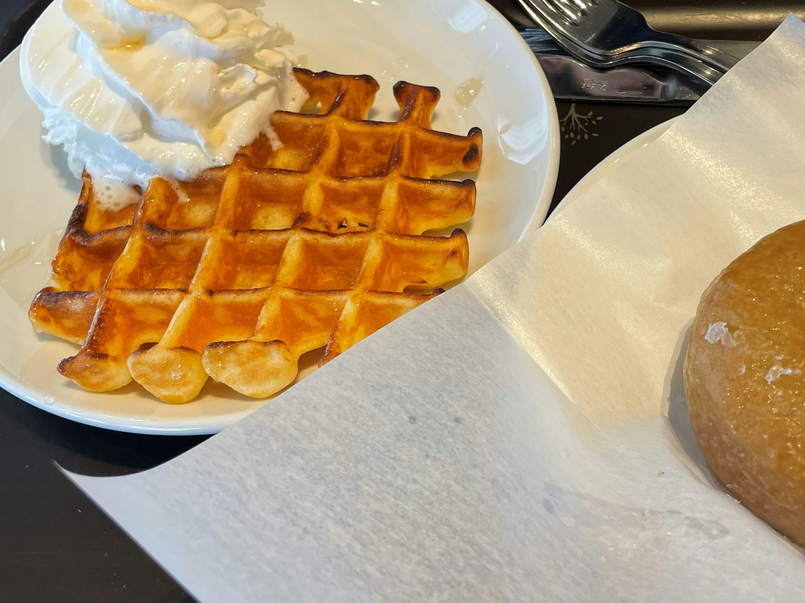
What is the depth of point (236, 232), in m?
0.27
